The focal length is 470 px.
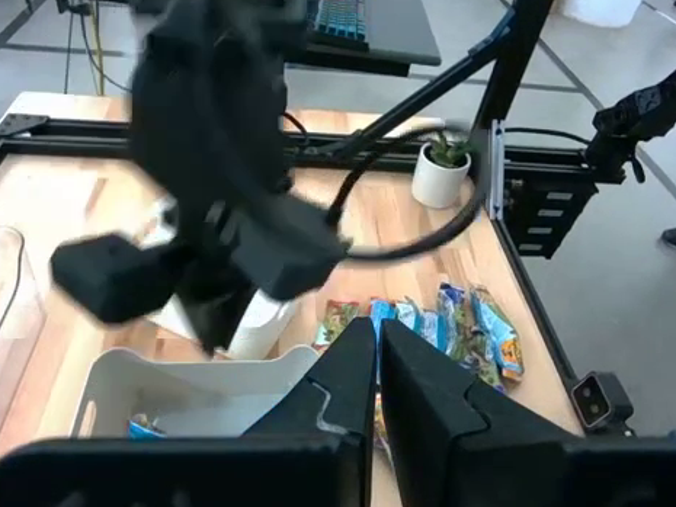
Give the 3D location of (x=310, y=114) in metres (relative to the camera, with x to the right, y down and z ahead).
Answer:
(-0.050, -0.249, 0.842)

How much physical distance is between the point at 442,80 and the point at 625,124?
0.315m

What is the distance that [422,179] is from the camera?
69.9cm

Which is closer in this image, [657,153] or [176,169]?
[176,169]

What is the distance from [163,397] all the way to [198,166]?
1.067 ft

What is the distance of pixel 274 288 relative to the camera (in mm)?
251

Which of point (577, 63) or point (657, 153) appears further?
point (577, 63)

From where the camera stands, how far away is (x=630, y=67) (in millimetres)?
3277

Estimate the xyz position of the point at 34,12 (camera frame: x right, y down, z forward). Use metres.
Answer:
(-1.915, -1.520, 2.923)

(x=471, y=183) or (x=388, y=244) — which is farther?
(x=471, y=183)

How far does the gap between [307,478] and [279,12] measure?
0.217 meters

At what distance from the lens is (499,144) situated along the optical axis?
2.370ft

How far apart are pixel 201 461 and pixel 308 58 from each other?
99.3 centimetres

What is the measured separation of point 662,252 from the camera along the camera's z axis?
203.0 cm

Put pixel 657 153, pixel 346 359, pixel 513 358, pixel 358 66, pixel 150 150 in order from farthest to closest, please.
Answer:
pixel 657 153, pixel 358 66, pixel 513 358, pixel 150 150, pixel 346 359

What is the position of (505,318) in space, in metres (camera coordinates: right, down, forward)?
(0.196, 0.077, 0.554)

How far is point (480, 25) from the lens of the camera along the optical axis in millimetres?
3197

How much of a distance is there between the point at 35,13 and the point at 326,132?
122.20 inches

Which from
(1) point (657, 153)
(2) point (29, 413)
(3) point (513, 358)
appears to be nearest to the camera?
(2) point (29, 413)

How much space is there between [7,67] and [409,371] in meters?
3.109

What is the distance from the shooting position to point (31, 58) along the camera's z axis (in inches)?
99.46

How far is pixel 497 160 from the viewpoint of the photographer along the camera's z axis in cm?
72.4

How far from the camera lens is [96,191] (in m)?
0.652
